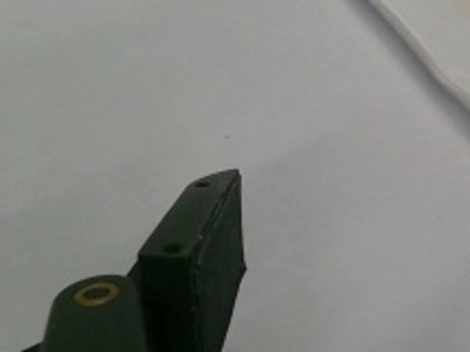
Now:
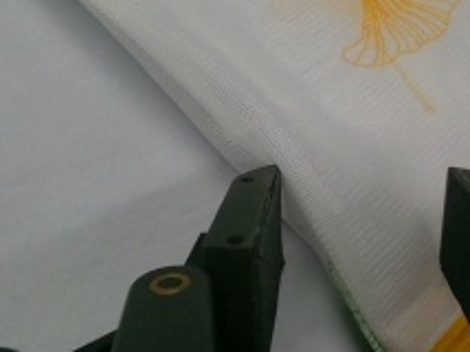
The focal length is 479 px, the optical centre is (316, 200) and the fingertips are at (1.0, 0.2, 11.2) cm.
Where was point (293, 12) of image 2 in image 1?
[467, 12]
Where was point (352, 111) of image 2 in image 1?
out of view
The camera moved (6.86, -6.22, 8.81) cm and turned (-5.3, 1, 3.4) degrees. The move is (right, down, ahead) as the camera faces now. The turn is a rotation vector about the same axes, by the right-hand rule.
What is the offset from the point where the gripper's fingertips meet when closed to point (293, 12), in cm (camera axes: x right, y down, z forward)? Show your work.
Same point in image 1: (467, 12)
Lens distortion: small
With the camera's turn undone = (467, 12) rotated by (5.3, -1, -3.4) degrees = (451, -49)
Shift in x = 451 - 293 = 158 px
Pixels from centre = 451 - 316 = 135 px
Depth = (focal length * move right - pixels from centre * move ahead) / shift = (479 * 6.86 - 135 * 8.81) / 158 = (3285.94 - 1189.35) / 158 = 2096.59 / 158 = 13.3 cm
Right of the camera = (x - centre x) * depth / focal length = (293 - 316) * 13.3 / 479 = -0.6 cm
Down from the camera = (y - centre y) * depth / focal length = (12 - 200) * 13.3 / 479 = -5.2 cm
From the fingertips = (right, down, depth) - fingertips = (-0.6, -5.2, 13.3) - (1.0, 0.2, 11.2) = (-1.6, -5.4, 2.1) cm
Between the fingers? no
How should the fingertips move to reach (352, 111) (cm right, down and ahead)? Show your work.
Same point in image 1: out of view, so can't triangulate
Depth: about 12.6 cm
Right of the camera = (x - centre x) * depth / focal length = (352 - 316) * 12.6 / 479 = 0.9 cm
Down from the camera = (y - centre y) * depth / focal length = (111 - 200) * 12.6 / 479 = -2.3 cm
From the fingertips = (right, down, depth) - fingertips = (0.9, -2.3, 12.6) - (1.0, 0.2, 11.2) = (-0.1, -2.5, 1.4) cm
Between the fingers? no
